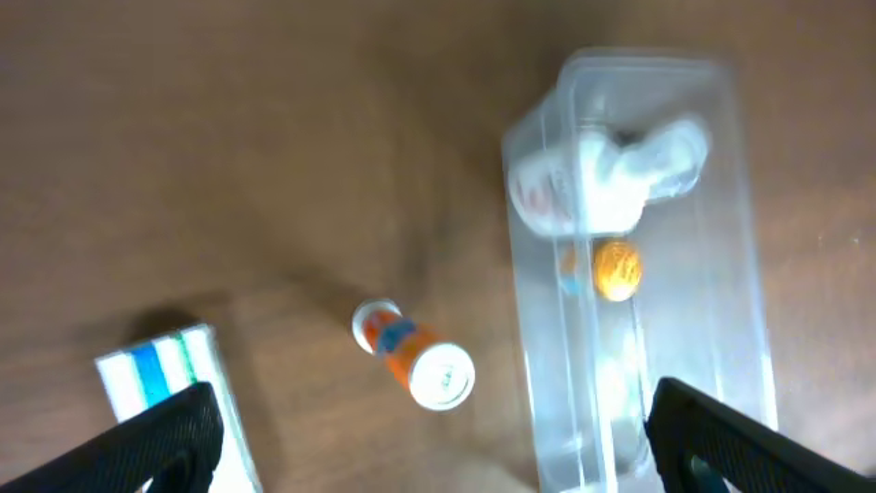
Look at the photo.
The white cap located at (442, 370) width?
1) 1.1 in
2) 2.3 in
1)
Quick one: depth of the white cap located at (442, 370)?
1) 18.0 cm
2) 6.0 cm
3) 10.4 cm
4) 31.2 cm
1)
